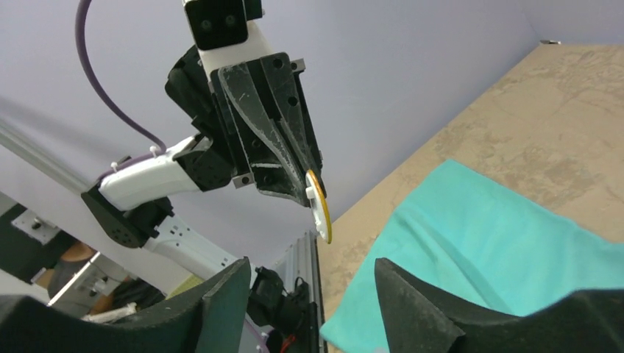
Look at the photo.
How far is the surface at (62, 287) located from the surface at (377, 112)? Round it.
roughly 132 centimeters
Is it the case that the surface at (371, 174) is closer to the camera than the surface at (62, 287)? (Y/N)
Y
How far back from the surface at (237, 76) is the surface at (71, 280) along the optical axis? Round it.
roughly 98 centimeters
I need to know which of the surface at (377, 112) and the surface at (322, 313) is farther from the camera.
the surface at (377, 112)
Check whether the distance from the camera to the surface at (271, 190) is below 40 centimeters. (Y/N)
Y
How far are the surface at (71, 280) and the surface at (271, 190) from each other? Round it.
roughly 138 centimeters
